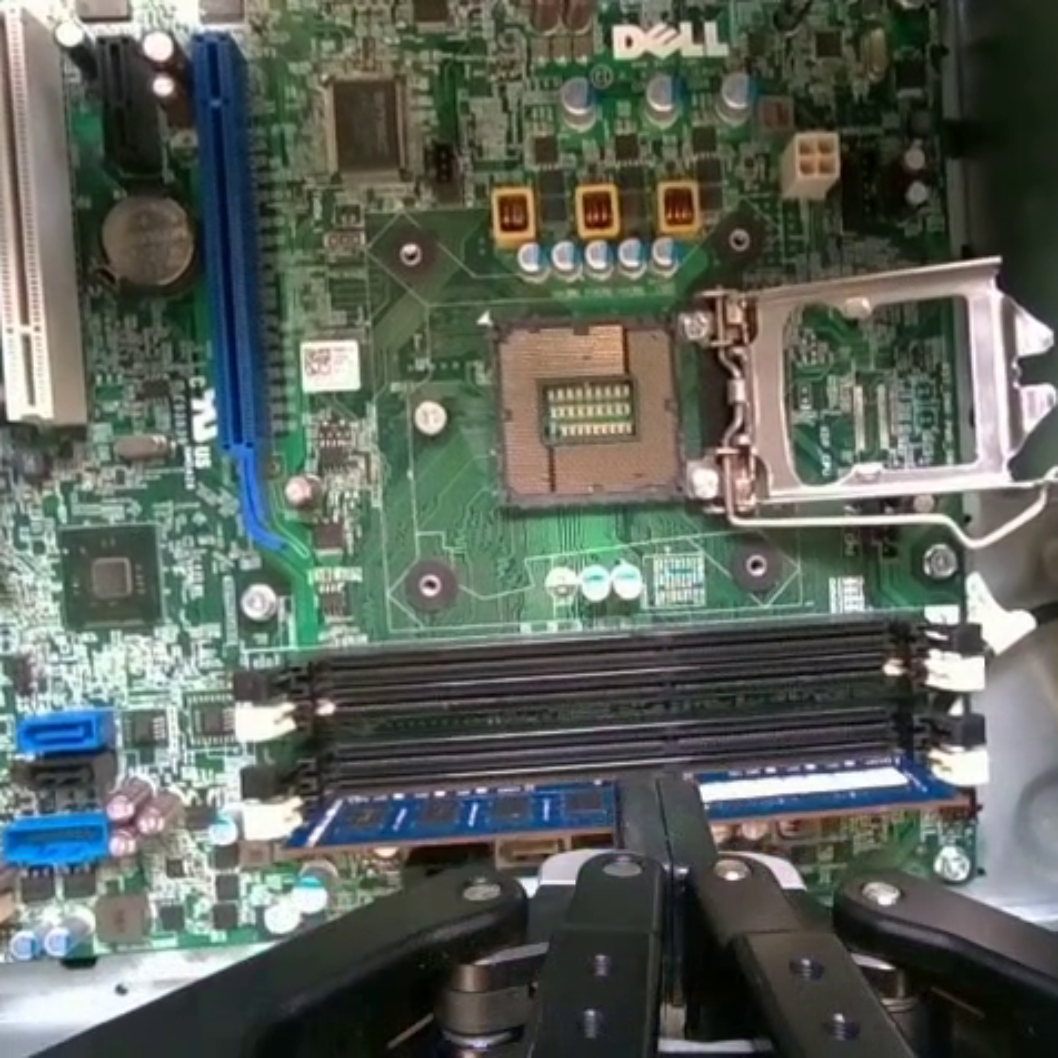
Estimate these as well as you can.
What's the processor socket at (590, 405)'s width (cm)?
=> 4.0
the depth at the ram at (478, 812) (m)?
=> 0.184
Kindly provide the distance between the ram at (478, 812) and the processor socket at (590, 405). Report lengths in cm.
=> 9.2
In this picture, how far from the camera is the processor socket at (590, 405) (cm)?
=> 20.1
